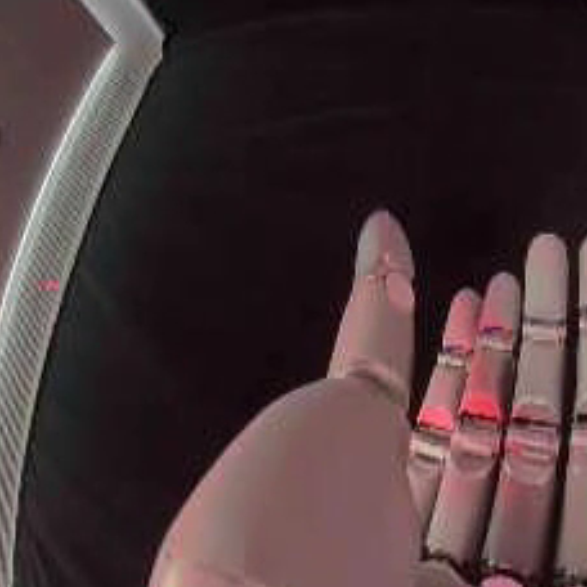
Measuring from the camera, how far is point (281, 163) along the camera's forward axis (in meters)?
0.877

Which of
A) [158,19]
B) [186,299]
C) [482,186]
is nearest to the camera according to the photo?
[482,186]

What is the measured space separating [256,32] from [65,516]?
4.595ft

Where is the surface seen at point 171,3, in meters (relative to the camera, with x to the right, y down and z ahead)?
(-0.577, -1.041, 1.368)

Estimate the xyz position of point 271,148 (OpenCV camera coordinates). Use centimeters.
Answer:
(-6.3, -31.0, 91.4)

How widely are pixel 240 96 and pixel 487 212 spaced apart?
80.1cm

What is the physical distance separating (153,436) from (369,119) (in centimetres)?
78.6

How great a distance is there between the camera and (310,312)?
0.695m

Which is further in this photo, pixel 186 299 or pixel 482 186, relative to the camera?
pixel 186 299

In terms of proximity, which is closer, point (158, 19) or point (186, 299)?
point (186, 299)

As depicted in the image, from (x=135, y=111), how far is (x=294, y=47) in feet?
2.367

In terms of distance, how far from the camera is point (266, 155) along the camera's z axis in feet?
2.988

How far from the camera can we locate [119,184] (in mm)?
1186

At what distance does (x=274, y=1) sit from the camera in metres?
1.253

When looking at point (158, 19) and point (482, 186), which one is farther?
point (158, 19)

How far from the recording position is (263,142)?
0.934 meters

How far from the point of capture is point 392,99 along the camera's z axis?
2.677ft

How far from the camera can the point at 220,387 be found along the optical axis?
71.7 centimetres

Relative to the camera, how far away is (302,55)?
3.368ft

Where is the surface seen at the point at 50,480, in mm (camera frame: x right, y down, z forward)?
(-751, 410, 859)

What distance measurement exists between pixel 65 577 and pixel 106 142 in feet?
3.932

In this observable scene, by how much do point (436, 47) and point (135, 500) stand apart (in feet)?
3.895

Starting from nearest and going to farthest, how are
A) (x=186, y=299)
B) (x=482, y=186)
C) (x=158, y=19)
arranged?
(x=482, y=186) < (x=186, y=299) < (x=158, y=19)
